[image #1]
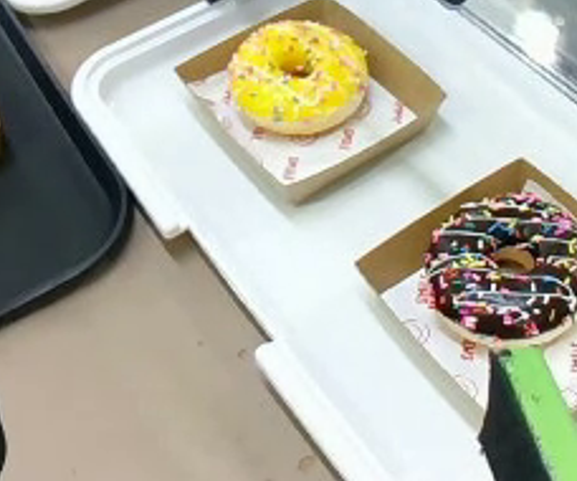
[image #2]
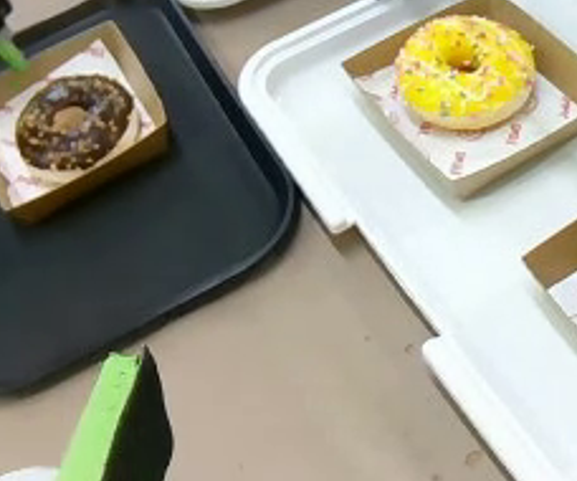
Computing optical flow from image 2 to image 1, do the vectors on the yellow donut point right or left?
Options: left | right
left
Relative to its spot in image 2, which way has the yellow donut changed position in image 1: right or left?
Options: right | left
left
